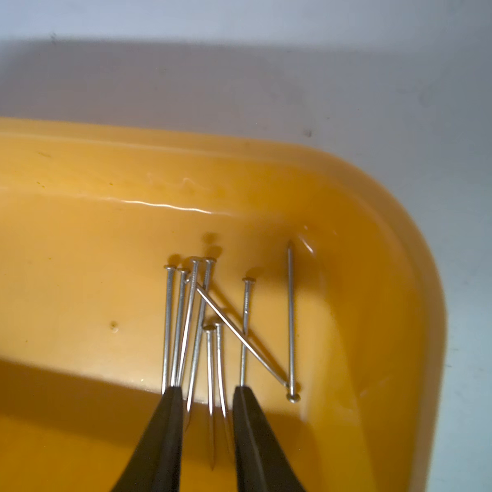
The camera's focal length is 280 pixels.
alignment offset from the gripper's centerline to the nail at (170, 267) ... left by 1.9 centimetres, then up by 1.3 centimetres
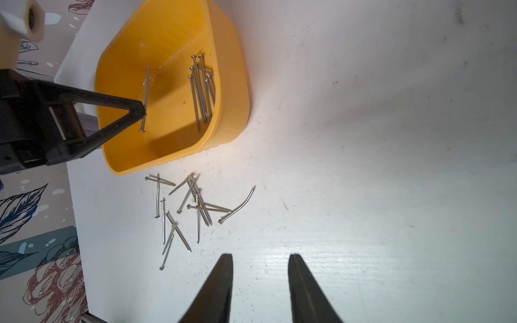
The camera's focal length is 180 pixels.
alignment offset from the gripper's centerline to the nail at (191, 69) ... left by 9.6 centimetres, then up by 8.0 centimetres
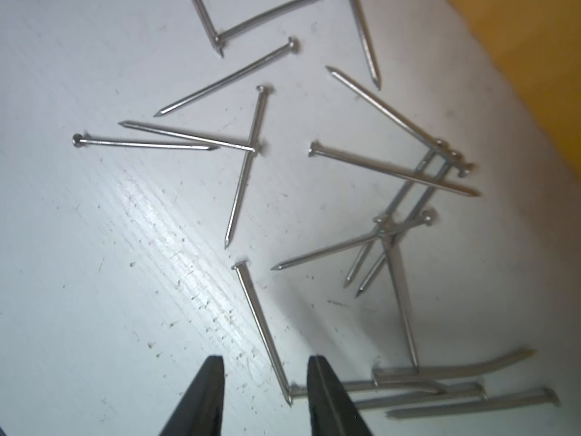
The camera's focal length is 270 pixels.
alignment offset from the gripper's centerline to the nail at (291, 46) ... right by 1.1 centimetres, then up by 9.7 centimetres
